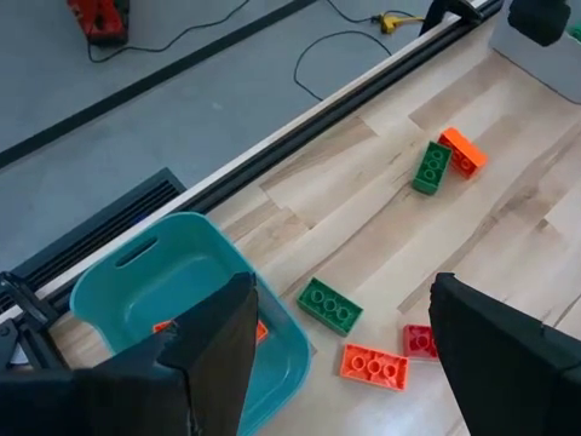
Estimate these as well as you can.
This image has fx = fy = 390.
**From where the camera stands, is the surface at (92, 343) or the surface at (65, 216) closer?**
surface at (92, 343)

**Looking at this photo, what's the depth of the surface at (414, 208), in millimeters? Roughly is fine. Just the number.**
480

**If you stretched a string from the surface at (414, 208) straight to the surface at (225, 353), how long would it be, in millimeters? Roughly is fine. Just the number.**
438

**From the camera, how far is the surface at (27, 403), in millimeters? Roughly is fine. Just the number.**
37

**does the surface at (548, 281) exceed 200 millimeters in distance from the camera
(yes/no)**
Yes

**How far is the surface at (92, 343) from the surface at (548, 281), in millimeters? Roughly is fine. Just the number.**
509

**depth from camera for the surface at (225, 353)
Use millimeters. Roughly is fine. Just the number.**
76

